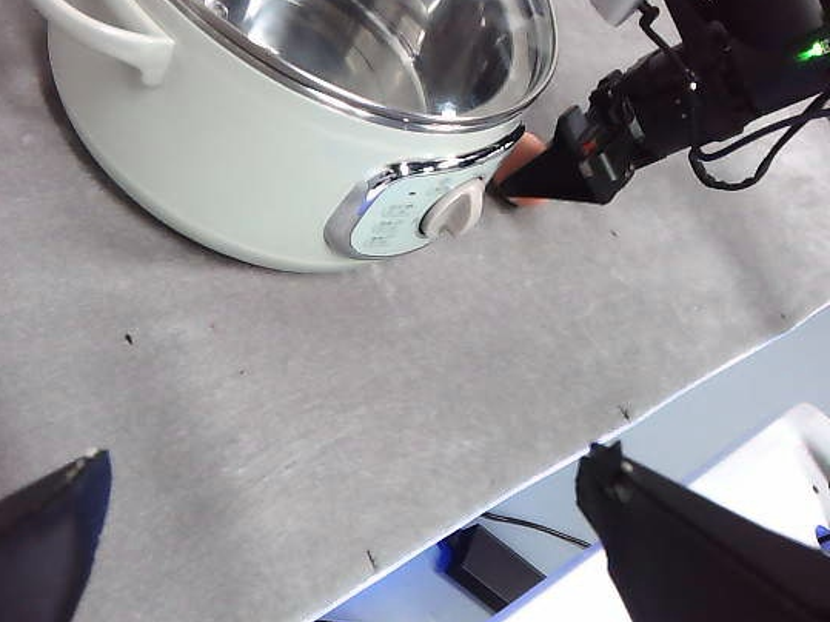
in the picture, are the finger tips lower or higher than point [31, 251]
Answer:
lower
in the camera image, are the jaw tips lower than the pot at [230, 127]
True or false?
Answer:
true
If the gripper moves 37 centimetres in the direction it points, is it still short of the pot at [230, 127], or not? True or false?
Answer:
false
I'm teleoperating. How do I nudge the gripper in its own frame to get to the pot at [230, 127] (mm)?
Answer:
49 millimetres left, 49 millimetres up, 185 millimetres forward
